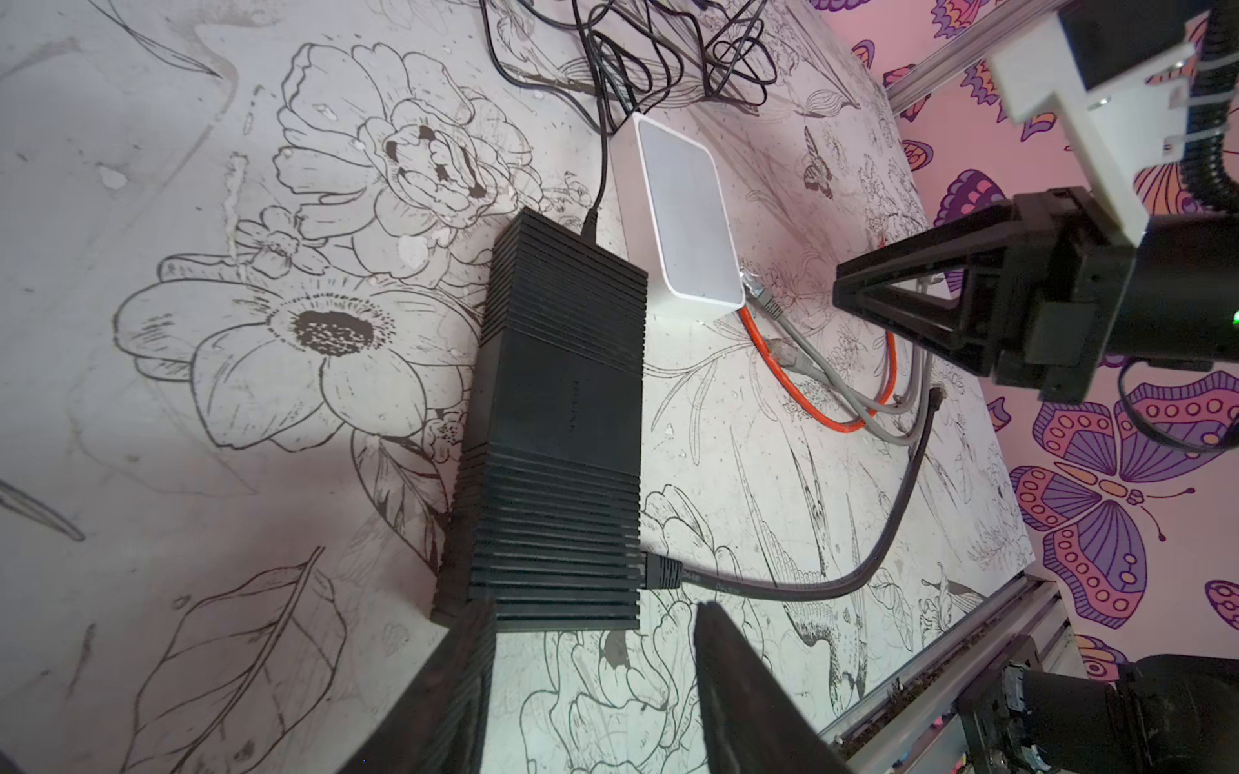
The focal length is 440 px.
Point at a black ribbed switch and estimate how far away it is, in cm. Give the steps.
Pixel: (557, 436)
Edges: (533, 629), (597, 247)
Size in pixels = √((597 − 533)² + (629 − 247)²) = 387 px
True size ≈ 13.7 cm
Depth = focal length × true size / size in pixels = 440 × 13.7 / 387 = 15.6 cm
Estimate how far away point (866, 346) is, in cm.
40.7
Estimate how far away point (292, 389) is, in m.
0.134
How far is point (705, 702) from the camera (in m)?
0.085
